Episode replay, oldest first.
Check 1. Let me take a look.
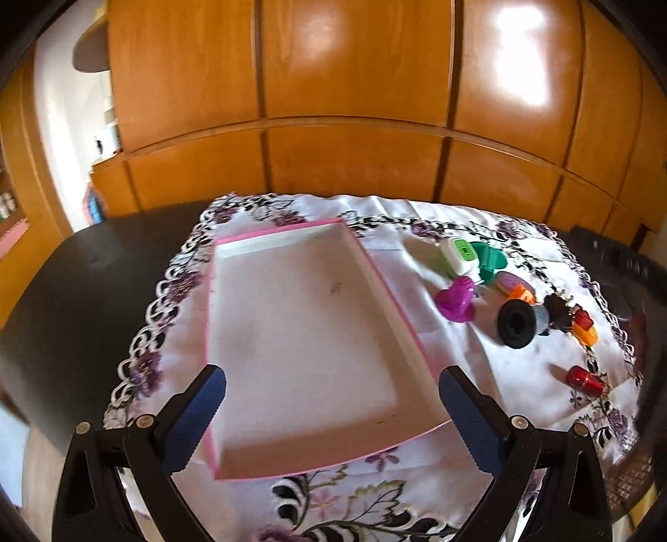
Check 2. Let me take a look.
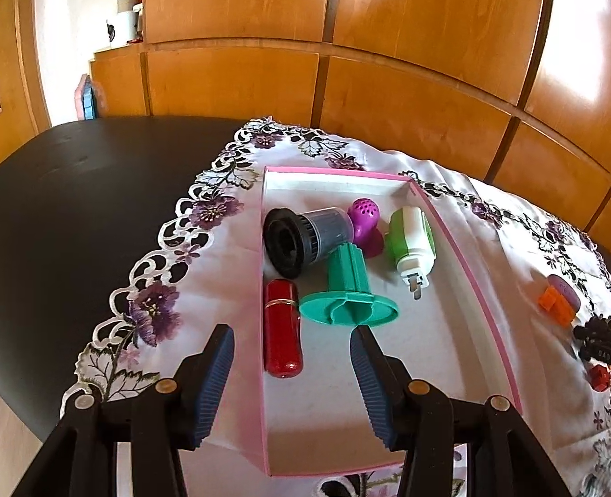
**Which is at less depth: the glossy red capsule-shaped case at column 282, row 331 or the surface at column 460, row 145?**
glossy red capsule-shaped case at column 282, row 331

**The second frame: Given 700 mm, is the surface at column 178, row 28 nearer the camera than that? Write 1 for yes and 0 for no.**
1

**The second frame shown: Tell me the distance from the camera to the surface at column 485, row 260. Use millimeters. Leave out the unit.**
307

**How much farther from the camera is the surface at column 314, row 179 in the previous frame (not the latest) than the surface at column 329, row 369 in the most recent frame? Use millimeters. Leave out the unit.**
327

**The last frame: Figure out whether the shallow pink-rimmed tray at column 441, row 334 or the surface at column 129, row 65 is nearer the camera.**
shallow pink-rimmed tray at column 441, row 334

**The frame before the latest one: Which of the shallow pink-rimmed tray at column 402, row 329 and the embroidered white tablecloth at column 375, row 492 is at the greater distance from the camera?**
shallow pink-rimmed tray

